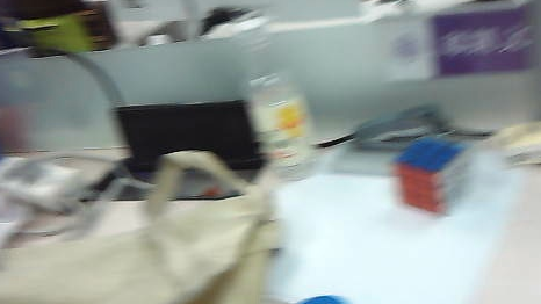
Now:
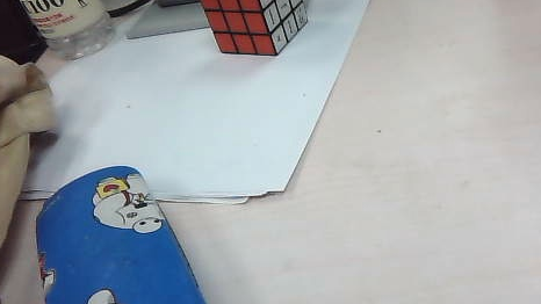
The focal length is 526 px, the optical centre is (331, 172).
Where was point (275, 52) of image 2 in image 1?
[445, 214]
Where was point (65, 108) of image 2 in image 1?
[284, 226]
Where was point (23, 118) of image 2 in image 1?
[266, 238]
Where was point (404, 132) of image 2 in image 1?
out of view
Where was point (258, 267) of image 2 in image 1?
out of view
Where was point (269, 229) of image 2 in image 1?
out of view
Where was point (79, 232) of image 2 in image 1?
out of view
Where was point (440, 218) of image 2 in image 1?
out of view
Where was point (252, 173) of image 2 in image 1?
out of view
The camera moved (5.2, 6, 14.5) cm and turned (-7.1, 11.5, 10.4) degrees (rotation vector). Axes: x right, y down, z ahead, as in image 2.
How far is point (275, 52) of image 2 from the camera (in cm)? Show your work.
In image 1: (445, 214)
Lens distortion: small
Without the rotation = (445, 214) rotated by (7.1, -11.5, -10.4) degrees = (338, 137)
Shift in y = 137 - 52 = 85 px
Pixels from centre = 137 - 172 = -35 px
Depth = (focal length × move down - pixels from centre × move ahead) / shift = (526 × 6 - (-35) × 14.5) / 85 = (3156 - (-507.5)) / 85 = 3663.5 / 85 = 43.1 cm
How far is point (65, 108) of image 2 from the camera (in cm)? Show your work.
In image 1: (284, 226)
Lens distortion: small
Without the rotation = (284, 226) rotated by (7.1, -11.5, -10.4) degrees = (180, 179)
Shift in x = 180 - 65 = 115 px
Pixels from centre = 180 - 331 = -151 px
Depth = (focal length × move right - pixels from centre × move ahead) / shift = (526 × 5.2 - (-151) × 14.5) / 115 = (2735.2 - (-2189.5)) / 115 = 4924.7 / 115 = 42.8 cm
